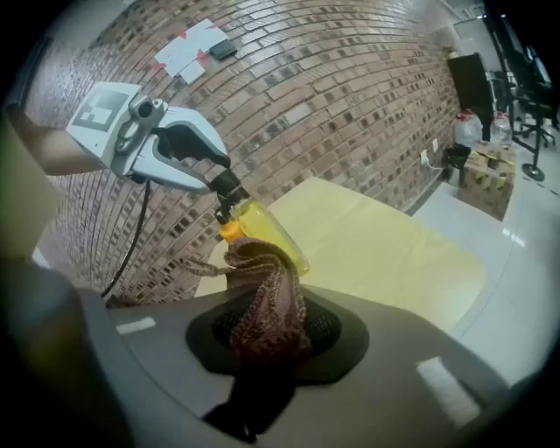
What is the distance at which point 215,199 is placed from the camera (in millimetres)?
565

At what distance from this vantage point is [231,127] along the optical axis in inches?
17.62

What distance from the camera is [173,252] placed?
0.65m

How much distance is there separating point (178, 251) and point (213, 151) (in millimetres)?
777

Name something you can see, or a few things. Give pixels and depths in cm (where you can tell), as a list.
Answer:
- cardboard box [486, 180]
- yellow bottle [269, 234]: 17.6 cm
- bunched brown patterned cloth [262, 293]
- yellow table [395, 249]: 15.4 cm
- cable [135, 237]

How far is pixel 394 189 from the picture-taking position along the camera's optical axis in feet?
2.25

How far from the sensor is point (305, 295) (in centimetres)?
7.9

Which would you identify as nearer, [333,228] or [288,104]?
[333,228]

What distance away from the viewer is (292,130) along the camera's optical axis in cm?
48.8

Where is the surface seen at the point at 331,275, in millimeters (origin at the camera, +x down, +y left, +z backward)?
(89, -81, -193)

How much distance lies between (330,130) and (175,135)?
59.5 cm

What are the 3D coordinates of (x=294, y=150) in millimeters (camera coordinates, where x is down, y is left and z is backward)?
(-295, -62, -525)

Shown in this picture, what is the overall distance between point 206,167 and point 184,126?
440 mm

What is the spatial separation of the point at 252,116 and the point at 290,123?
15.8 cm

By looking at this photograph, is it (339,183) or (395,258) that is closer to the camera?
(395,258)

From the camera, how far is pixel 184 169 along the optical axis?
0.397 ft

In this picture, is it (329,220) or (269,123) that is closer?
(329,220)

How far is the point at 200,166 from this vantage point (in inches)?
19.38
